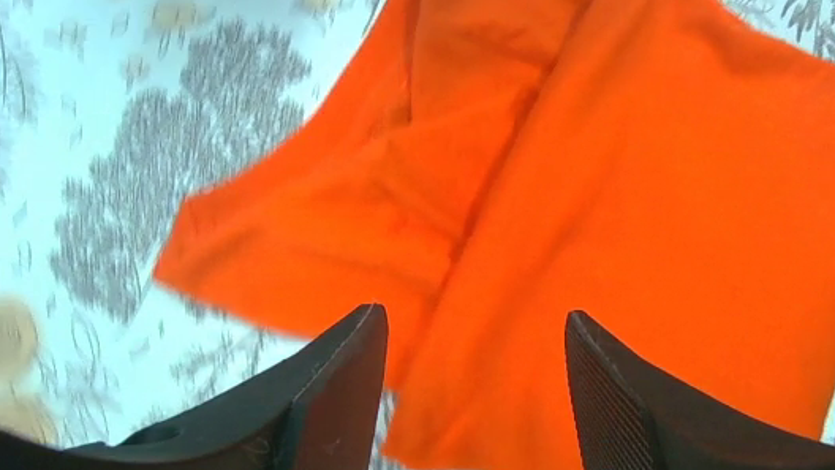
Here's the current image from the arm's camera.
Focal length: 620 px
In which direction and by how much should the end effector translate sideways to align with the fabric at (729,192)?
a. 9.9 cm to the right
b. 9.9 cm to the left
a. 9.9 cm to the right
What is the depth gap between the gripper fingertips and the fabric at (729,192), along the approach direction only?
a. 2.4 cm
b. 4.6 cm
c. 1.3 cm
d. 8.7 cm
d. 8.7 cm
